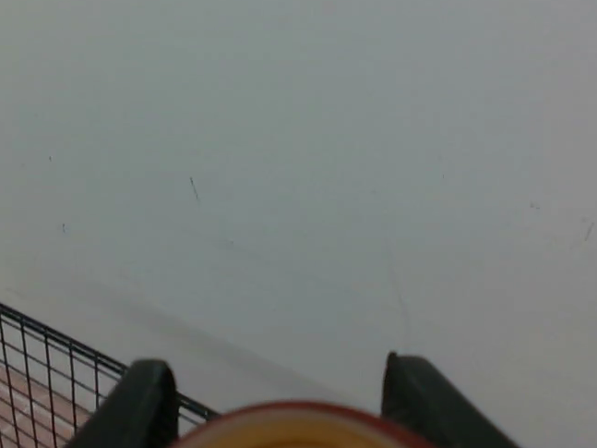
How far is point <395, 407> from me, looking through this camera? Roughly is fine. Point <395, 407> sits 11 cm from the camera.
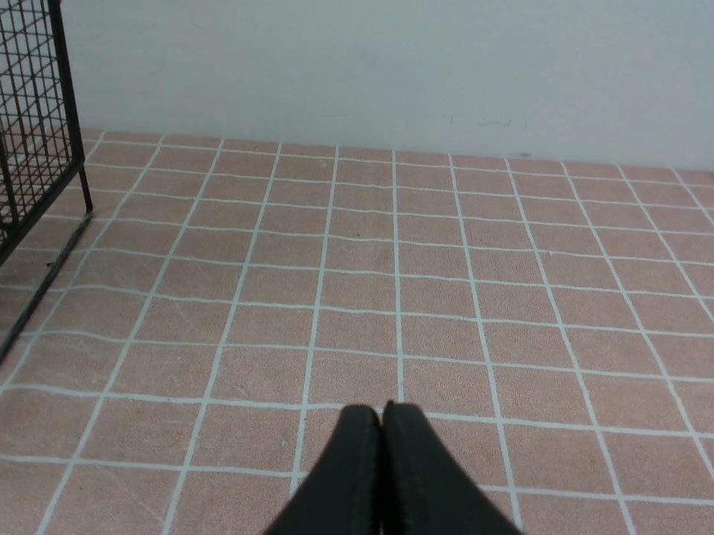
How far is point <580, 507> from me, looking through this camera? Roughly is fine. Point <580, 507> sits 30 cm from the camera.
